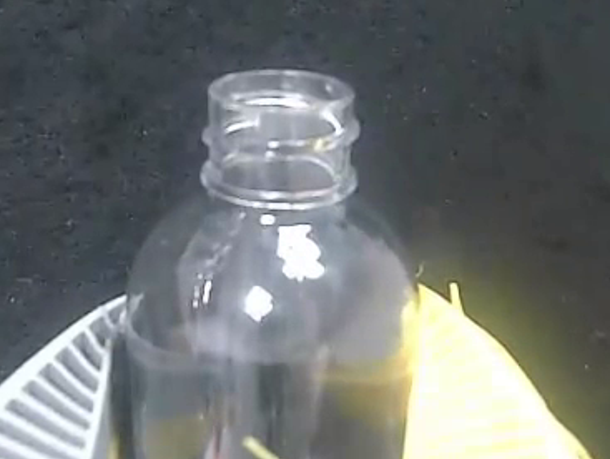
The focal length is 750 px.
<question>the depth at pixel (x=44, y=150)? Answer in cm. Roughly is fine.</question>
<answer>About 19 cm.</answer>
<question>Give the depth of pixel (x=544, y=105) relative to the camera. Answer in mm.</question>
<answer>About 262 mm.</answer>
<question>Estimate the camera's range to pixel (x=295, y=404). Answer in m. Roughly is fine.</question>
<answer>About 0.10 m.</answer>
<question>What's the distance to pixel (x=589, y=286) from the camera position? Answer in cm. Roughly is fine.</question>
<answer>About 24 cm.</answer>
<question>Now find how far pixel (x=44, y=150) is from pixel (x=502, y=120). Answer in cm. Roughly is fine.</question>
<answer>About 15 cm.</answer>
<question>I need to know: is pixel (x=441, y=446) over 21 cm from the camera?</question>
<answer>No.</answer>
